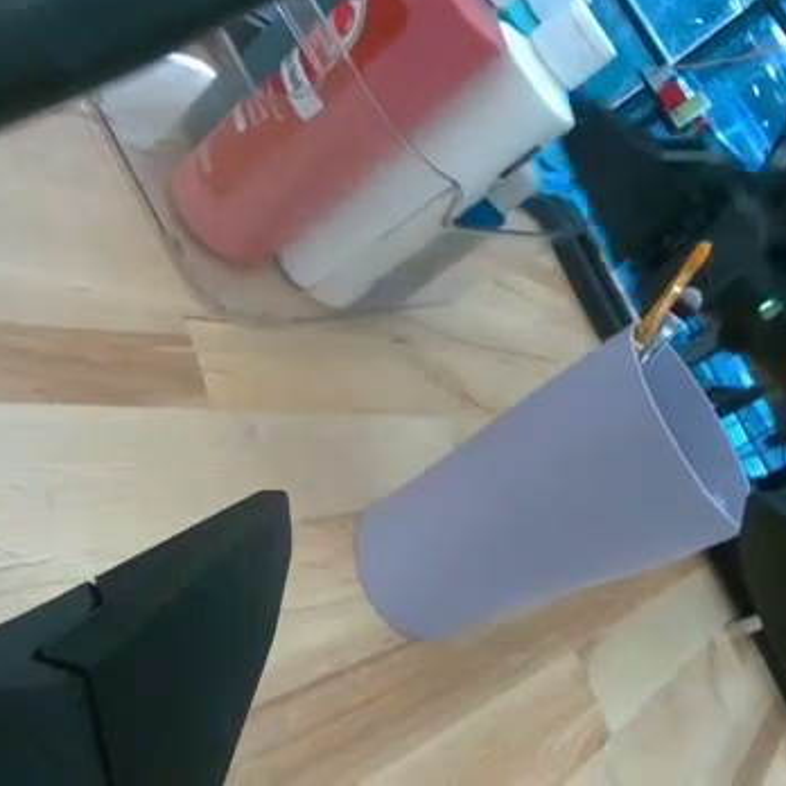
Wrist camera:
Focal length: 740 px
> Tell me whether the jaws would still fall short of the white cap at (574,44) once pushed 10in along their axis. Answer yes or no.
No.
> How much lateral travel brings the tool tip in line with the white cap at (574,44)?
Right by 1.2in.
